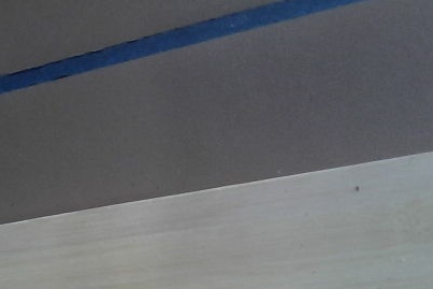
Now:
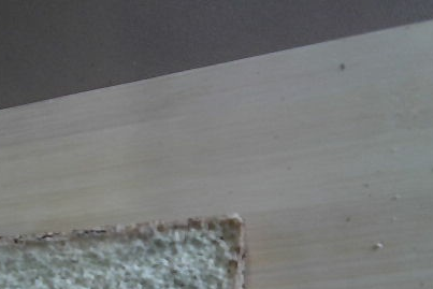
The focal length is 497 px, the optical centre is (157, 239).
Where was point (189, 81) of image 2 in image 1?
[227, 194]
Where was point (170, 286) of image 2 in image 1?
out of view
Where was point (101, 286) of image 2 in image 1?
out of view
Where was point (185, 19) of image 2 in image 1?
[222, 139]
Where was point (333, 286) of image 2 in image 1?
out of view
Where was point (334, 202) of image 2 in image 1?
out of view
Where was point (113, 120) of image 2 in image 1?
[162, 225]
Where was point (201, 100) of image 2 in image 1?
[238, 211]
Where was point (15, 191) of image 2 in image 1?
[79, 283]
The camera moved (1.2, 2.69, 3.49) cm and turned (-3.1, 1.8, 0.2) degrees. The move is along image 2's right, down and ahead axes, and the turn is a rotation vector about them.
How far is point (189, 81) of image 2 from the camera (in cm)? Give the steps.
Same point in image 1: (227, 194)
Lens distortion: small
Without the rotation = (227, 194) rotated by (3.1, -1.8, -0.2) degrees = (211, 167)
Parallax in y = 167 − 81 = 86 px
Pixels from centre = 167 − 239 = -72 px
Depth = (focal length × move down − pixels from centre × move ahead) ÷ parallax = (497 × 2.69 − (-72) × 3.49) ÷ 86 = (1336.93 − (-251.28)) ÷ 86 = 1588.21 ÷ 86 = 18.5 cm
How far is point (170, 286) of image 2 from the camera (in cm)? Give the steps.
Same point in image 1: out of view, so can't triangulate
Estimated depth ≈ 17.6 cm
